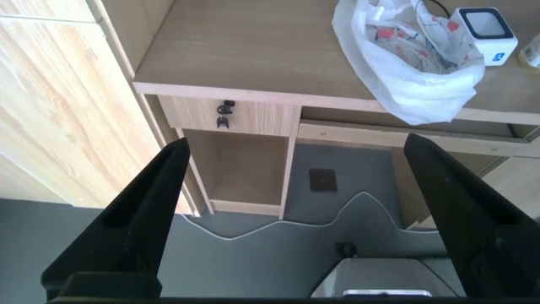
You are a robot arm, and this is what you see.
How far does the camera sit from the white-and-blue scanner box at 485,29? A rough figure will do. 53cm
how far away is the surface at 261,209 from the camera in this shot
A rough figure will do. 103cm
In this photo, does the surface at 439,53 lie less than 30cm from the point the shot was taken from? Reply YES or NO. NO
